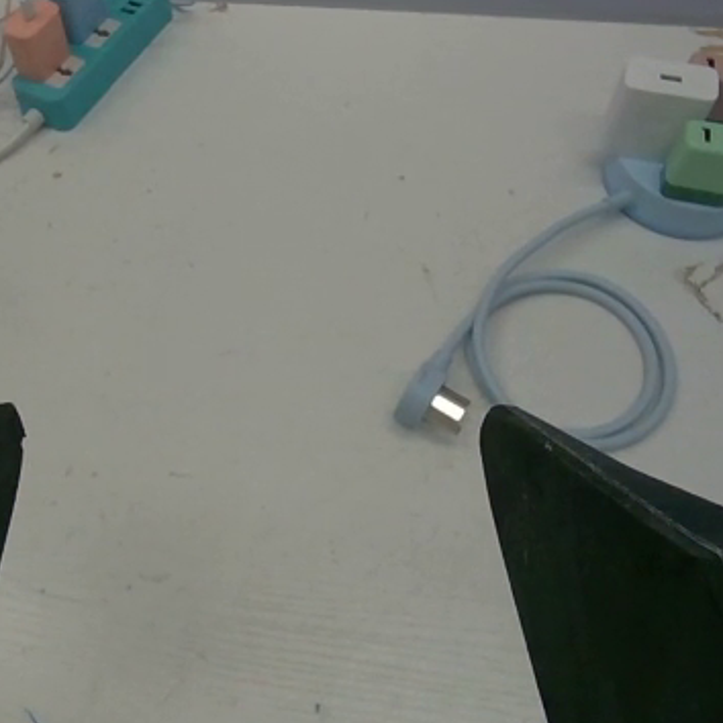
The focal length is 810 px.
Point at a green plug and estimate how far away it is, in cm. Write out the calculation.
Pixel: (711, 158)
Edge pixels: (703, 202), (717, 124)
Apparent span = sqrt((717 - 703)**2 + (202 - 124)**2) = 79 px
True span ~ 4.9 cm
Distance = focal length * true span / apparent span = 810 * 4.9 / 79 = 50.2 cm
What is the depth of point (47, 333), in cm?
50.9
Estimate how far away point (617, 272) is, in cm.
51.1
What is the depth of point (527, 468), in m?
0.12
